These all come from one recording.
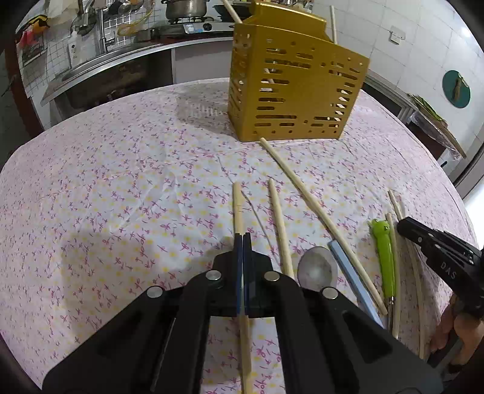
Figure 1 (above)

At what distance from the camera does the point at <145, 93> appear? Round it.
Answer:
~27 centimetres
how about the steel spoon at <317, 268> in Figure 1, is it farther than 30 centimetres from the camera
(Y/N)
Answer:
N
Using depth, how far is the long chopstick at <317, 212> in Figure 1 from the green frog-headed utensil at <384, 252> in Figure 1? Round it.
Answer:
~8 centimetres
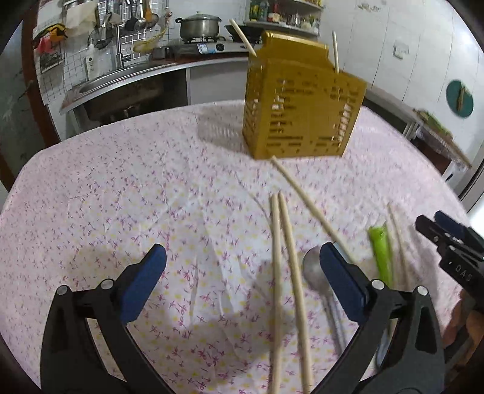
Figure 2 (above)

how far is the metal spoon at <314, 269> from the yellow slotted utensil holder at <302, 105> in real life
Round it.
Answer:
~18 centimetres
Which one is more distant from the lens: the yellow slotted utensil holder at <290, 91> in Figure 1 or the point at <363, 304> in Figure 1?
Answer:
the yellow slotted utensil holder at <290, 91> in Figure 1
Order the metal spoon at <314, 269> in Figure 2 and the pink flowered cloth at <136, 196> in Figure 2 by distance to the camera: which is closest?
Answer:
the metal spoon
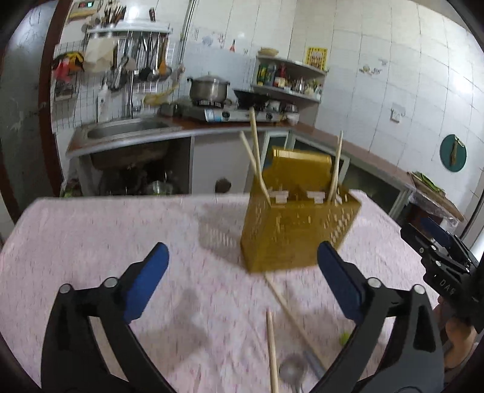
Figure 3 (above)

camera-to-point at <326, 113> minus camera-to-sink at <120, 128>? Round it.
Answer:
~88 centimetres
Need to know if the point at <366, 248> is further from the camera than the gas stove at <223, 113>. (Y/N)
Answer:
N
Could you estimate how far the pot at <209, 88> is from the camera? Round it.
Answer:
~100 centimetres
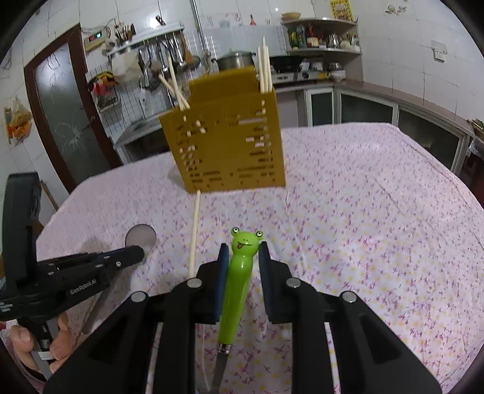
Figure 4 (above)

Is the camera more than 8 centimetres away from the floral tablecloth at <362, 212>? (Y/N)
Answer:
Y
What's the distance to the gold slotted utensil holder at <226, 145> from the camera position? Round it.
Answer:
~23 centimetres
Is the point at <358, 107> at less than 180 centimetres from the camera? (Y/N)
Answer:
Y
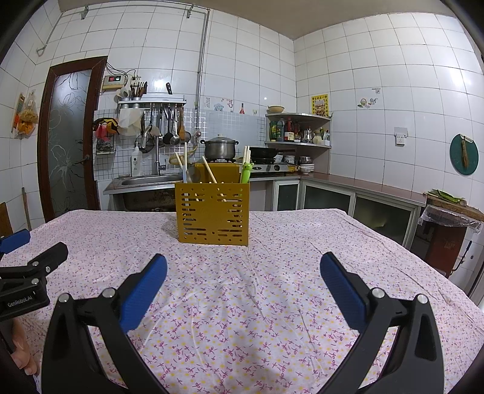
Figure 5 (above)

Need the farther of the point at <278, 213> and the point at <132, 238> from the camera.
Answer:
the point at <278, 213>
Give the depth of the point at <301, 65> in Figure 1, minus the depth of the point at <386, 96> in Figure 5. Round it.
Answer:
-103 centimetres
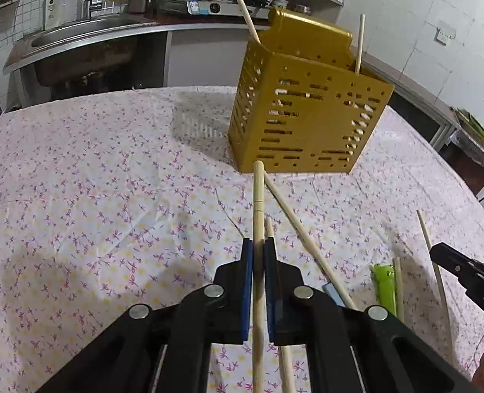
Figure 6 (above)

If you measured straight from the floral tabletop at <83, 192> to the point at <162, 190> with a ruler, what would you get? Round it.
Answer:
~8 centimetres
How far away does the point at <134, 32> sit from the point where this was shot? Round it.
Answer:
~61 centimetres
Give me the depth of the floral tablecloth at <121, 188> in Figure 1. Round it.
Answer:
~15 centimetres
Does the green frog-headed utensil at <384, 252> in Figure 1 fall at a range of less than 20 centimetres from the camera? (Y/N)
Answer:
Y
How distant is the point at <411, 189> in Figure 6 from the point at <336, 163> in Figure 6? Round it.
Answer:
~15 centimetres
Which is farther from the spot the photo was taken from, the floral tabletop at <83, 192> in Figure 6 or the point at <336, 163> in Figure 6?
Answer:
the point at <336, 163> in Figure 6
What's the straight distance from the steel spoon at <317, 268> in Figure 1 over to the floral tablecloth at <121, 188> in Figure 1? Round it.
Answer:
~18 centimetres
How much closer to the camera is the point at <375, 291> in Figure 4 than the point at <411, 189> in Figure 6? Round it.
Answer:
18 centimetres
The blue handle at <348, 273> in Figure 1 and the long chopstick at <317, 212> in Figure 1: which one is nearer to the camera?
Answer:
the blue handle
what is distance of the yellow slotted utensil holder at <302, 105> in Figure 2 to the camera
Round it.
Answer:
~19 centimetres
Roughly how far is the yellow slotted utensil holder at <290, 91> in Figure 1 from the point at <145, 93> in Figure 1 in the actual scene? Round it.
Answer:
~26 centimetres
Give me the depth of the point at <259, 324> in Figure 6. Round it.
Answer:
~10 centimetres
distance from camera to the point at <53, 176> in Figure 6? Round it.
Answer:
~19 centimetres
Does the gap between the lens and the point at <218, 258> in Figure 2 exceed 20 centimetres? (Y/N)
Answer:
N
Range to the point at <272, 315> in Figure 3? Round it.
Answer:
~20 centimetres
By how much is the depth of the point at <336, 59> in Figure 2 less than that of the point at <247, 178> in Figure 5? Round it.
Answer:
20 centimetres
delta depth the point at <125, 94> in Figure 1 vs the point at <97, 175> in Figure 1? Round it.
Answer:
~51 centimetres
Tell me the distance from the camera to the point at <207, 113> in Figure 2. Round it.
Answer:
~32 centimetres
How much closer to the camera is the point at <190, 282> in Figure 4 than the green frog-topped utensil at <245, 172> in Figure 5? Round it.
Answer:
34 centimetres
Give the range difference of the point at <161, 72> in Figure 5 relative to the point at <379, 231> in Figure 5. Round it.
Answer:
~20 centimetres
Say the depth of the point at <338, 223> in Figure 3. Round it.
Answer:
~24 centimetres
